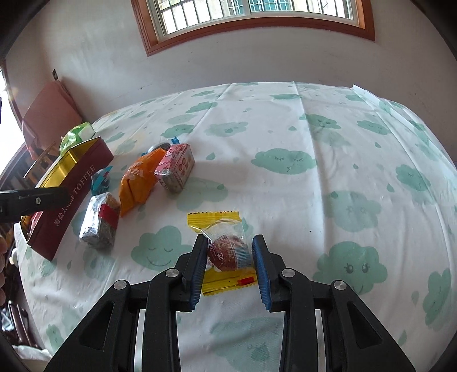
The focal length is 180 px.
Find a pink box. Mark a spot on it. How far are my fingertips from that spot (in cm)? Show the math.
Where the fingertips would meet: at (230, 242), depth ~ 12.9 cm
Pink box: at (172, 172), depth ~ 16.4 cm
Ahead = object depth - fingertip depth = 16.4 - 12.9 = 3.5 cm
Right of the fingertips ~ -5.7 cm
Down from the fingertips ~ -5.7 cm
Straight-line distance = sqrt(ahead**2 + right**2 + down**2) = sqrt(3.5**2 + (-5.7)**2 + (-5.7)**2) = 8.8 cm
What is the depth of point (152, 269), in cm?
13.0
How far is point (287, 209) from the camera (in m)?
0.15
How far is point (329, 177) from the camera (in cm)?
16.0
